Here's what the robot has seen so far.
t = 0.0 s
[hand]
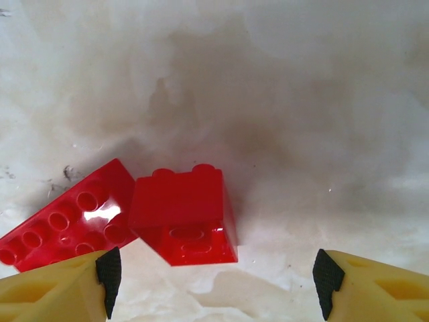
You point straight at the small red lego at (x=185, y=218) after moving 1.1 centimeters to the left and 1.7 centimeters up.
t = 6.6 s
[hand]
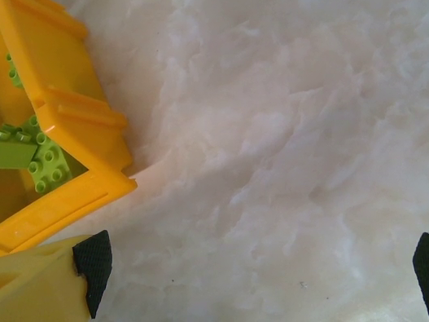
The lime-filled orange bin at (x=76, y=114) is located 15.2 centimeters from the end effector's fingertips.
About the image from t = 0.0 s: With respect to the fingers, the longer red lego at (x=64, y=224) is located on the left.
